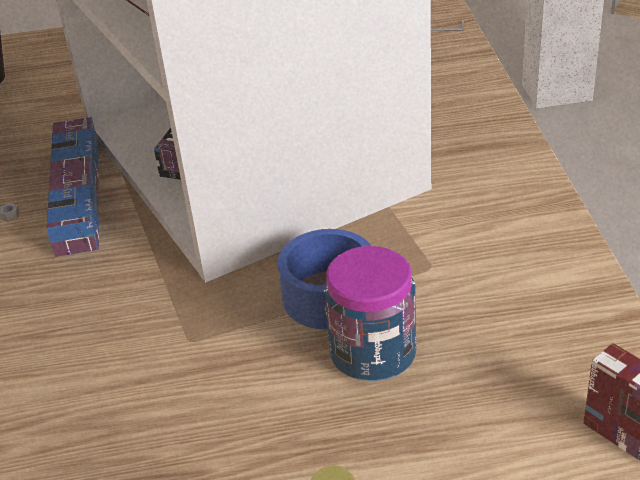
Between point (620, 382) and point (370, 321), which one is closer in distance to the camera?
point (620, 382)

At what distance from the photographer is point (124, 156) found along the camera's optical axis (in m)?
1.186

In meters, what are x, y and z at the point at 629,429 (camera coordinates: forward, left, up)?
(0.803, -0.245, -0.150)

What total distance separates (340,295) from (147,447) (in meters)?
0.209

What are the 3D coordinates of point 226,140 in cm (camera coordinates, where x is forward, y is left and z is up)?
(94.1, 8.7, 9.2)

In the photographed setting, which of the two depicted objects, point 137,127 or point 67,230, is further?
point 137,127

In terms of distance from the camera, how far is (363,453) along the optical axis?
33.00 inches

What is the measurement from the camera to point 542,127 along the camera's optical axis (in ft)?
8.039

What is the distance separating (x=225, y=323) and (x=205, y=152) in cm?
16.5

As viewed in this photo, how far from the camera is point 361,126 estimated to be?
101.7 centimetres

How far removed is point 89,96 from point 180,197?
0.211 m

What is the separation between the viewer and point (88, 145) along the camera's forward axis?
45.87 inches

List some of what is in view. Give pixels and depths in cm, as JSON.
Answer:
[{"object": "nut", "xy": [9, 212], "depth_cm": 112.3}, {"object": "jar", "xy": [371, 313], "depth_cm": 84.7}]

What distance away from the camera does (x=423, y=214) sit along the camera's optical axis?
42.64 inches

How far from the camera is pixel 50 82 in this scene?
1.368 metres

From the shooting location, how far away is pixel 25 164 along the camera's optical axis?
121.5 cm

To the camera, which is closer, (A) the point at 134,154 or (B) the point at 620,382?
(B) the point at 620,382

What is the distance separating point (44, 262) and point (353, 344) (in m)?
0.380
